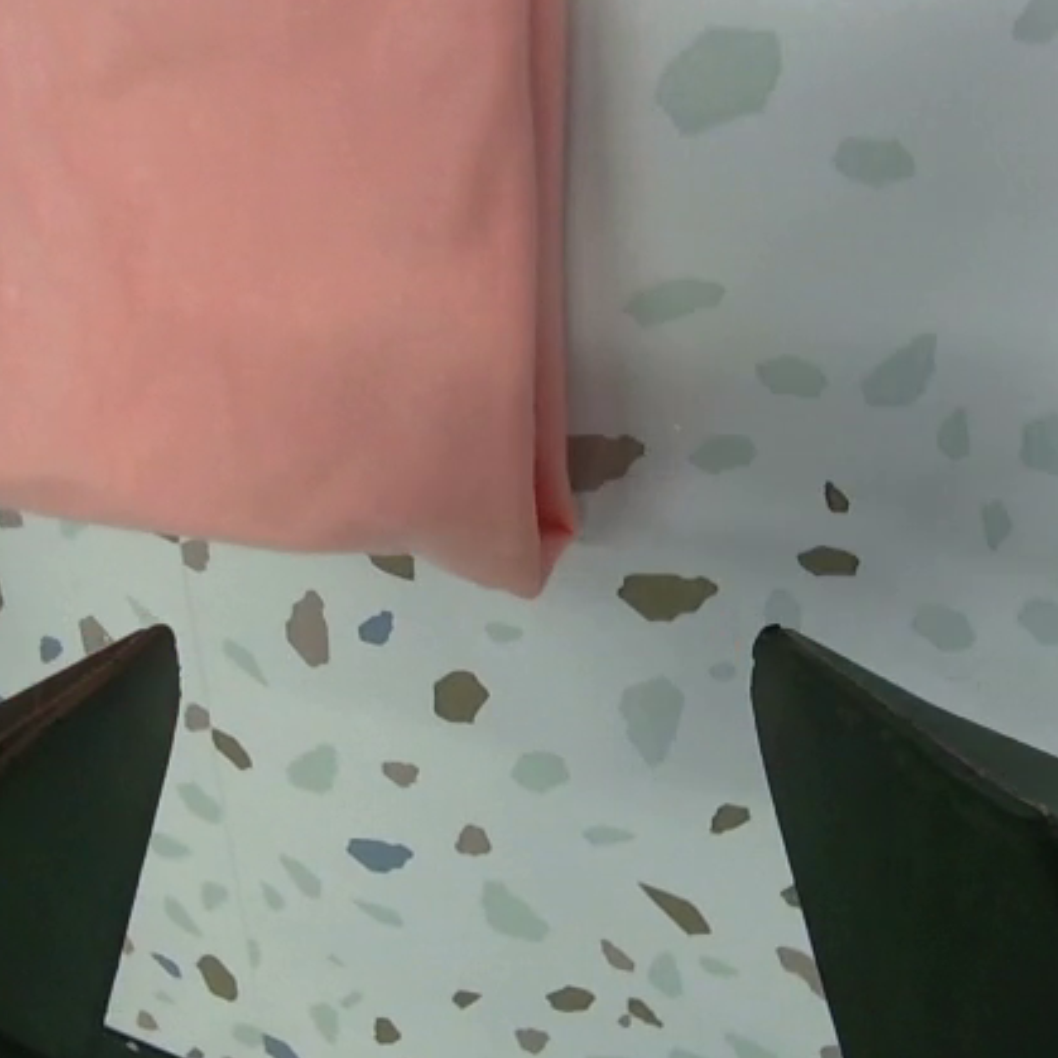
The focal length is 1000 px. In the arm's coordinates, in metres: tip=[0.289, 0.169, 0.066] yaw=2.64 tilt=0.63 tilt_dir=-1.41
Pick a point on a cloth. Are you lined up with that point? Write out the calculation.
Cloth: at (135, 218)
Where the gripper would land if lowered straight down: (544, 560)
Error right in the picture ≈ -0.081 m
Error up in the picture ≈ 0.057 m
Picture right, in the arm's axes = (cos(yaw), sin(yaw)) = (cos(2.64), sin(2.64)) = (-0.877, 0.481)
Picture up, in the arm's axes = (-sin(yaw), cos(yaw)) = (-0.481, -0.877)
Move = error right · picture right + error up · picture up = -0.081 · (-0.877, 0.481) + 0.057 · (-0.481, -0.877) = (0.044, -0.089) m
New position = tip + move = (0.289, 0.169) + (0.044, -0.089) = (0.333, 0.080) m
Distance to move = √(0.044² + (-0.089)²) = 0.099 m
Lined up (within 0.02 m)? 0.099 ≥ 0.02, so no
